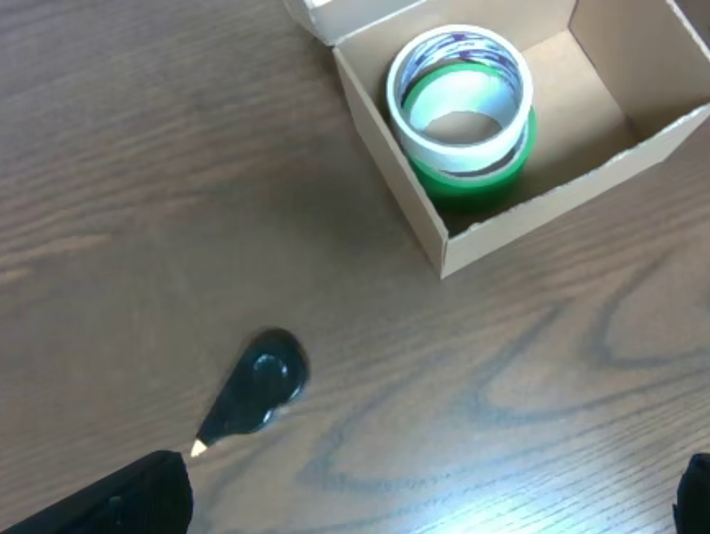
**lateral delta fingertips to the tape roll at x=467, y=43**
24 mm right.

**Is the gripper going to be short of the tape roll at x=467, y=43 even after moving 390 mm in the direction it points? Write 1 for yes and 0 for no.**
0

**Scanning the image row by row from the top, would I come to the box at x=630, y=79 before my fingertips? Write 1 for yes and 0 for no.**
1.

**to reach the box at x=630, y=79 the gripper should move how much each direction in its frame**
144 mm right, 45 mm up, 336 mm forward.

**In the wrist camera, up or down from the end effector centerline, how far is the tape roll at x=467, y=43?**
68 mm up.

